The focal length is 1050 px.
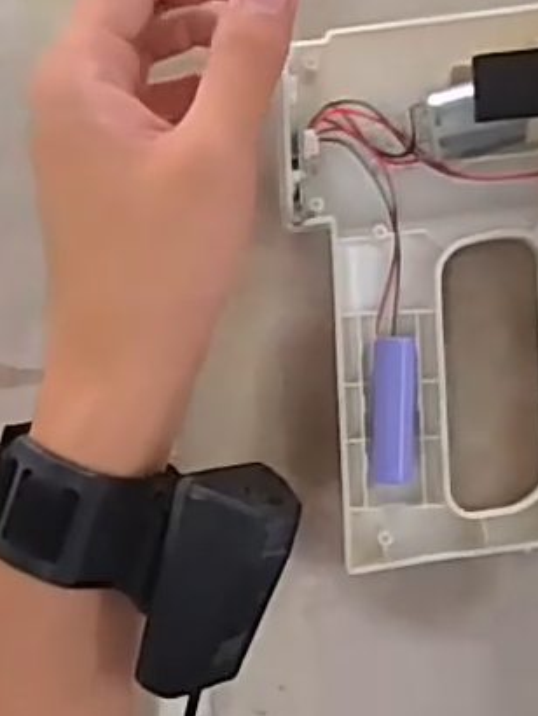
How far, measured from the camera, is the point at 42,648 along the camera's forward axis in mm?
302

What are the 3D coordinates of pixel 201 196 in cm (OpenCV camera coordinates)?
(-1.8, -4.2, 27.7)

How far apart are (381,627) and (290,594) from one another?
3.5cm

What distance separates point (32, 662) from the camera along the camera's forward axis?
30.3cm

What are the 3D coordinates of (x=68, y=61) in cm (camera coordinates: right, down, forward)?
(-5.3, -7.9, 28.6)

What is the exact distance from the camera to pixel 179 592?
0.294 m

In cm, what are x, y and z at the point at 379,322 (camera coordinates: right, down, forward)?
(3.9, -1.2, 36.4)

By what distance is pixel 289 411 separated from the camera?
1.258 ft

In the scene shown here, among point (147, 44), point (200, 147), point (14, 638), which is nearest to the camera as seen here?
point (200, 147)

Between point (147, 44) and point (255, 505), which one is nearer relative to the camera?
point (255, 505)

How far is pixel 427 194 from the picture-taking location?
1.270ft

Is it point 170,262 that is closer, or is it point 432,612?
point 170,262

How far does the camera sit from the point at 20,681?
0.305 metres

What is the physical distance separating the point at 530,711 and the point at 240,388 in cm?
15.6

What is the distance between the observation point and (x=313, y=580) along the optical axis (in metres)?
0.377

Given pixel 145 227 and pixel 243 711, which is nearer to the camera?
pixel 145 227

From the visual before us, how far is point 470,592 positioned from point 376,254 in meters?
0.126

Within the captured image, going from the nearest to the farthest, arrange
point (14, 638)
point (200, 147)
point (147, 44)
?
1. point (200, 147)
2. point (14, 638)
3. point (147, 44)

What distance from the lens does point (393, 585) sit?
372mm

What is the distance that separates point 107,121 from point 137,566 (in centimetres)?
12.5

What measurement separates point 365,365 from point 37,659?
0.142 m

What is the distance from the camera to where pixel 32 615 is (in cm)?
30.1

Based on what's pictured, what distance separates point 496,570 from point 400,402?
73 millimetres
